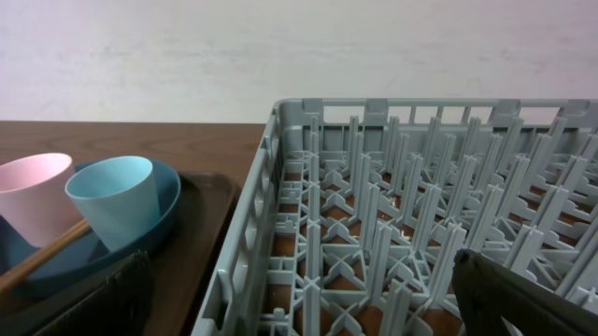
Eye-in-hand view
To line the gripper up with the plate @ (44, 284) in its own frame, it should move 20.5 centimeters left and 11.7 centimeters down.
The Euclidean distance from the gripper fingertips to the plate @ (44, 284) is 26.0 centimeters.
